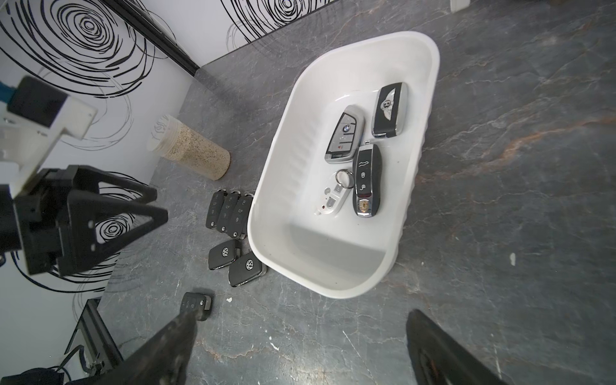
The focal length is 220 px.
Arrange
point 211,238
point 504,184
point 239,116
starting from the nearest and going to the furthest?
point 504,184
point 211,238
point 239,116

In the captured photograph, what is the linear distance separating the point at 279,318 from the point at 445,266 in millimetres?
188

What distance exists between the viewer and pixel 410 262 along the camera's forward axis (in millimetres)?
204

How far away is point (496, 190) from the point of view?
0.186 metres

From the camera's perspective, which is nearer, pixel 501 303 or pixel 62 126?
pixel 501 303

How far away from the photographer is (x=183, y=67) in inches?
28.82

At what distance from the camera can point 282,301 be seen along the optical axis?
26.6 centimetres

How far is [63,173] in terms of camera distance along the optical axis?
214 mm

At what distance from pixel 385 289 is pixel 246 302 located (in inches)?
7.37

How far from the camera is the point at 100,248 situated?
19.8 centimetres

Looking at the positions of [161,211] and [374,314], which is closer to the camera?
[374,314]

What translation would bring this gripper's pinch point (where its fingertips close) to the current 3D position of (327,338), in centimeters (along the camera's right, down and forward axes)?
(2.6, 9.2, 12.9)

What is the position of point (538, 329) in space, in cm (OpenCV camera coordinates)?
(16.4, 8.9, 14.9)

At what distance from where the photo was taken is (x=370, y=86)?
28.3 cm

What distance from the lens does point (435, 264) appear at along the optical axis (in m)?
0.193

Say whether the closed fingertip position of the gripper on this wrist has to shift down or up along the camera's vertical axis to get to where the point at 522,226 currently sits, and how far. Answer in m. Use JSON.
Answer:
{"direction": "up", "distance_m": 0.024}

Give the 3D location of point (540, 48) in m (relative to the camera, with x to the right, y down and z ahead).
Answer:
(0.223, -0.124, 0.201)

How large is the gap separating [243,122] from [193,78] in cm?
40.0

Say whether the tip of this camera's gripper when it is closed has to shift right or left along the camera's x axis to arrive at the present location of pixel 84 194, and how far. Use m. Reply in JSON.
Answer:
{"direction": "left", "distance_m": 0.184}

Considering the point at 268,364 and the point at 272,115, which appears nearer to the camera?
the point at 268,364

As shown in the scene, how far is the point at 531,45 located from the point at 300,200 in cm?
27.7

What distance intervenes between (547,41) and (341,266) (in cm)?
27.9

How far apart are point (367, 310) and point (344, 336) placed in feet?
0.116

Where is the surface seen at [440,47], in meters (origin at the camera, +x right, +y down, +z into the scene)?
(0.166, -0.160, 0.257)

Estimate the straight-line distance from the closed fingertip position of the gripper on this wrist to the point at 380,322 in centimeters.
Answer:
14.5

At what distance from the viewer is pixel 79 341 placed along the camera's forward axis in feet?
1.784

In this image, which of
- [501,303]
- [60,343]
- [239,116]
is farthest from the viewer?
[60,343]
